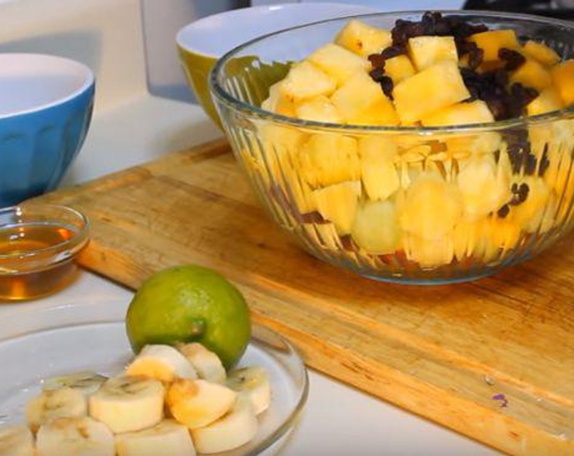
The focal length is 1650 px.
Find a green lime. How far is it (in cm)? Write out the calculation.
Pixel: (190, 312)
Endpoints: (130, 303), (250, 322)
Apparent size = √((250 - 130)² + (322 - 303)²) = 121 px
Physical size ≈ 5.5 cm
Depth = focal length × physical size / apparent size = 1650 × 5.5 / 121 = 75.0 cm
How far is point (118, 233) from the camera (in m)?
0.895
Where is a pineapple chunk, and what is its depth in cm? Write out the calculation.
Pixel: (429, 92)
Endpoints: (396, 108), (460, 75)
Apparent size = √((460 - 396)² + (108 - 75)²) = 72 px
Physical size ≈ 3.3 cm
Depth = focal length × physical size / apparent size = 1650 × 3.3 / 72 = 75.6 cm
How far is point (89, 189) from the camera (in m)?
0.959
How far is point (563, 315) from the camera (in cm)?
78.6
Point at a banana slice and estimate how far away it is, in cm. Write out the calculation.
Pixel: (129, 403)
Endpoints: (89, 408), (163, 400)
Apparent size = √((163 - 89)² + (408 - 400)²) = 74 px
Physical size ≈ 3.1 cm
Depth = focal length × physical size / apparent size = 1650 × 3.1 / 74 = 69.1 cm
